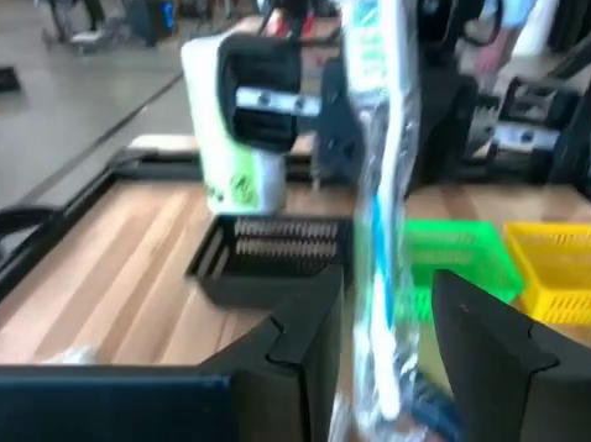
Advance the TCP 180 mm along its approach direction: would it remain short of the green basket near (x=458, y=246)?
yes
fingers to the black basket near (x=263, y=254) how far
391 mm
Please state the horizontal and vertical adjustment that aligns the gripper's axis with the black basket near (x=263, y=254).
117 mm to the left / 145 mm down
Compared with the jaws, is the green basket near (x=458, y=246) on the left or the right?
right
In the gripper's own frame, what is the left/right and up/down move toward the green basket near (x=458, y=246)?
112 mm to the right / 130 mm down
